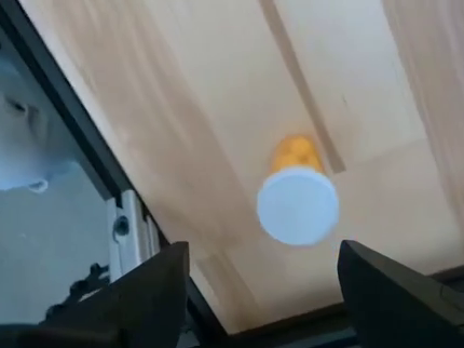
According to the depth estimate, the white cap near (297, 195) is 11 centimeters from the camera.
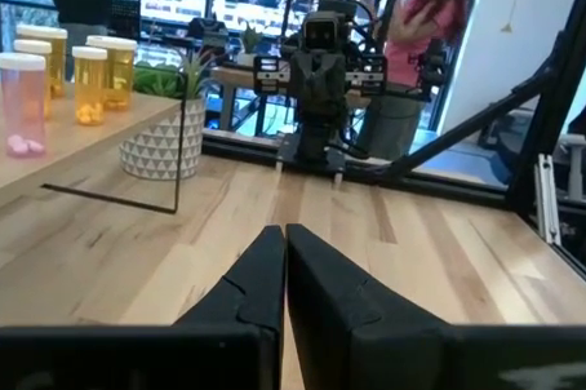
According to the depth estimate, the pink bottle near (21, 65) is 24 centimeters from the camera.
